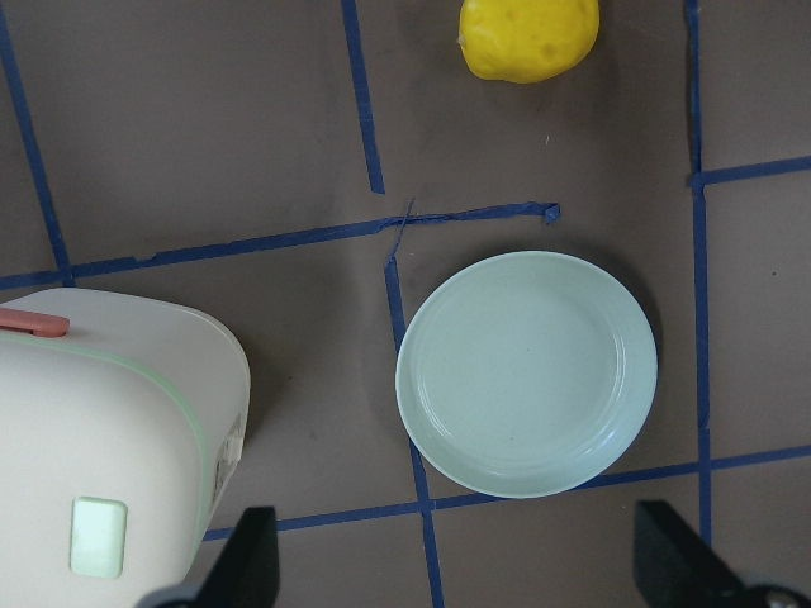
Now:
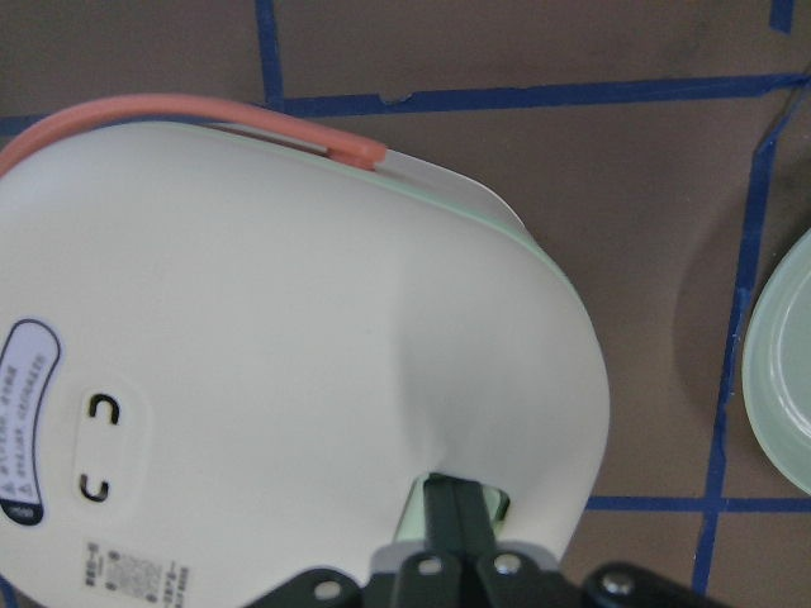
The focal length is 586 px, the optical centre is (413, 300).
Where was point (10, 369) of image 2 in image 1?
out of view
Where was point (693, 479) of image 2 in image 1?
[406, 488]
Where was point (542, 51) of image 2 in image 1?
[234, 220]
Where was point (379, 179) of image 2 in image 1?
[56, 344]
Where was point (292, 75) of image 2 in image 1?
[73, 250]
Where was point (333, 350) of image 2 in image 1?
[29, 438]
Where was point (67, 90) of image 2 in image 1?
out of view
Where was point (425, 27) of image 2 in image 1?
[155, 213]
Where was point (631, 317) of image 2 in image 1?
[334, 381]
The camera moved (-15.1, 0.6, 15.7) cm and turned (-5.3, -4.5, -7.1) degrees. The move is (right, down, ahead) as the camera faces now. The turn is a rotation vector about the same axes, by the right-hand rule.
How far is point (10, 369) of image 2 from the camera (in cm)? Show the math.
In image 1: out of view, so can't triangulate
Estimated depth ≈ 15.6 cm
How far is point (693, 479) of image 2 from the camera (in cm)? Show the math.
In image 1: (406, 488)
Lens distortion: small
With the camera's turn undone = (406, 488) rotated by (5.3, 4.5, 7.1) degrees = (432, 431)
Shift in x = 432 - 693 = -261 px
Pixels from centre = 432 - 413 = 19 px
Depth = (focal length · move right - pixels from centre · move ahead) / shift = (586 · (-15.1) - 19 · 15.7) / (-261) = (-8848.6 - 298.3) / (-261) = -9146.9 / (-261) = 35.0 cm
